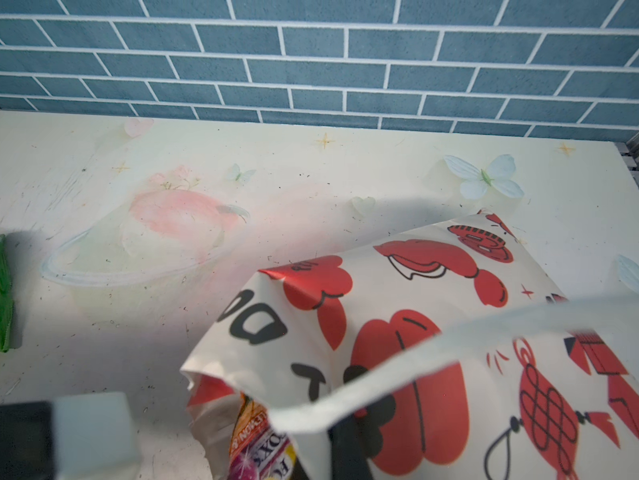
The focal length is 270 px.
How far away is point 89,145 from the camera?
46.5 centimetres

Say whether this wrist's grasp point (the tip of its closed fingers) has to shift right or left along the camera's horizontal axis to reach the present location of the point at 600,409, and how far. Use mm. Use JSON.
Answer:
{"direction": "right", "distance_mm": 131}

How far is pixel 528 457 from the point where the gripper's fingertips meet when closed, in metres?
0.086

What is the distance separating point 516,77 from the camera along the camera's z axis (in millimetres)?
389

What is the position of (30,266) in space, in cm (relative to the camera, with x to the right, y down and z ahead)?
(-36.7, 3.2, 35.2)

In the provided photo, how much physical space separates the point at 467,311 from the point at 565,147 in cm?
45.8

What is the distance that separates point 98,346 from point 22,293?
13.2cm

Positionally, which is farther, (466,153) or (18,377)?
(466,153)

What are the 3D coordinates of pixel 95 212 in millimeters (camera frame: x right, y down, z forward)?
(-315, -36, 391)

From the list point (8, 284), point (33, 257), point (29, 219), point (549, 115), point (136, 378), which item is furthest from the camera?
point (549, 115)

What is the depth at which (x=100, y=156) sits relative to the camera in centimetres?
44.9

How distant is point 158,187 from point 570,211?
0.584m

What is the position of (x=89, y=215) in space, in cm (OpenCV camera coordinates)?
(-32.2, -3.2, 38.9)

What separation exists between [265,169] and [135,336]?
0.262m

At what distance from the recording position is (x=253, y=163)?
16.72 inches

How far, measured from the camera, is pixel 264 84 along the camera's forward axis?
444 millimetres

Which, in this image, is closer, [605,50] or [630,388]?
[630,388]

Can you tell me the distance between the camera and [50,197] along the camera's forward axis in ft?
1.342

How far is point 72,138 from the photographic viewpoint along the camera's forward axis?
475 mm

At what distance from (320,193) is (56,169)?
41.8 cm

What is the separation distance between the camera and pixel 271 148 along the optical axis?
44.0 cm

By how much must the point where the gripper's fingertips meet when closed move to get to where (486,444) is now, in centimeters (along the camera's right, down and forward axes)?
(6.2, 1.9, 0.6)

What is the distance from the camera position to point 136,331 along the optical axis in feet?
0.996

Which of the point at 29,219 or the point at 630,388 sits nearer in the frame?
the point at 630,388

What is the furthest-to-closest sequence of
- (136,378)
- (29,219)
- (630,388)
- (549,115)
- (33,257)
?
(549,115), (29,219), (33,257), (136,378), (630,388)

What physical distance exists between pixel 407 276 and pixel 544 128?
0.479 m

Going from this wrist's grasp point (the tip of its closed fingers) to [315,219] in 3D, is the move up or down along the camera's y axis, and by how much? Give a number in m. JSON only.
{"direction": "up", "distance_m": 0.079}
